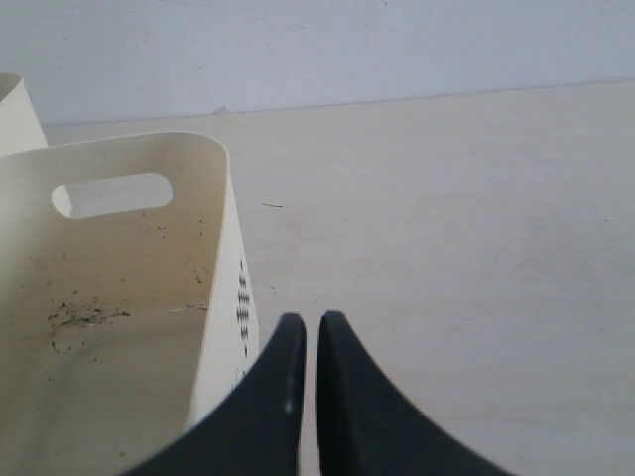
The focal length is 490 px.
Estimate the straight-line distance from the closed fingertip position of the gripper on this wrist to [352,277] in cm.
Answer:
26.2

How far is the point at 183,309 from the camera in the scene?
1.154 feet

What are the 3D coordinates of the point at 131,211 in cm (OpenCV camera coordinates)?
(-11.6, -0.4, 30.8)

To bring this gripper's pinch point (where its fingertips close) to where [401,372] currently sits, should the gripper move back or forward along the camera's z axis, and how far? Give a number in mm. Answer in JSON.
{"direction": "forward", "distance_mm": 185}

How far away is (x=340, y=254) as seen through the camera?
0.404 metres

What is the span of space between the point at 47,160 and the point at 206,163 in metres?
0.094

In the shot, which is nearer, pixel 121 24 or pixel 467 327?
pixel 467 327

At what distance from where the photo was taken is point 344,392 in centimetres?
8.1

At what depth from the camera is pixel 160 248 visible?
1.063 feet

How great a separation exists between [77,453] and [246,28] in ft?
1.641

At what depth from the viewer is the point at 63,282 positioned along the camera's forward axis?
33.3 centimetres

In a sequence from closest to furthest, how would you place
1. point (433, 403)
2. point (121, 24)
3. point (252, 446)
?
1. point (252, 446)
2. point (433, 403)
3. point (121, 24)

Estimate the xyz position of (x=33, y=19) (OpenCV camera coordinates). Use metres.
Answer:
(-0.364, -0.256, 0.634)

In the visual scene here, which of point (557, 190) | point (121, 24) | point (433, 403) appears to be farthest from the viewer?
point (121, 24)

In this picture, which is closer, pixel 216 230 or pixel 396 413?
pixel 396 413

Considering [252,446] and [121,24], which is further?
[121,24]

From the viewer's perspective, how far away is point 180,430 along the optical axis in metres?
0.285

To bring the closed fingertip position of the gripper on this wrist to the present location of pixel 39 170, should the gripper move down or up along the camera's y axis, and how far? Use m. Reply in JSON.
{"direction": "up", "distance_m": 0.060}

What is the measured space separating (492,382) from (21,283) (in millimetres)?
301

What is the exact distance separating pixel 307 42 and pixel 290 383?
587 mm

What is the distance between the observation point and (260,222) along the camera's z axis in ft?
1.491

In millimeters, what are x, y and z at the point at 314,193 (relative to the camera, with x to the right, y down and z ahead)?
(-2, -24, 485)

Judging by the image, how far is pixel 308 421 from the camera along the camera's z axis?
0.934 ft

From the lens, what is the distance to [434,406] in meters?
0.284

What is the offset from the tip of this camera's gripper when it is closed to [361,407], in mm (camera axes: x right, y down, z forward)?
(8, -2, -44)

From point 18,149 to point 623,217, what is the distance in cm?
49.4

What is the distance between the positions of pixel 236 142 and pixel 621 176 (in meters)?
0.410
